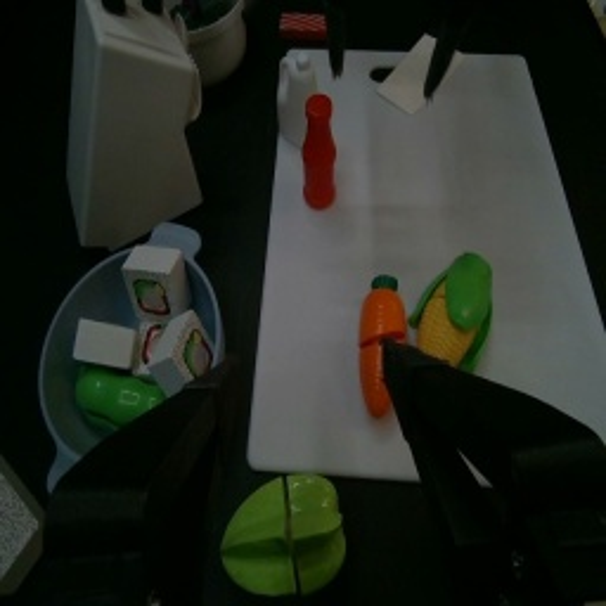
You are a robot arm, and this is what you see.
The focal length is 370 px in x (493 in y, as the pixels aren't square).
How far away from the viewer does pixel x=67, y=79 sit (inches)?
17.1 inches
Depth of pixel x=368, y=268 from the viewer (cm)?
33.0 centimetres
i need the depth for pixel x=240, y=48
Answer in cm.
42.6 centimetres
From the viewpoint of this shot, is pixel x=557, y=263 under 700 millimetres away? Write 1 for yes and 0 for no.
1
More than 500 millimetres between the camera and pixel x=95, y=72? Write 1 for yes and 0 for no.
0
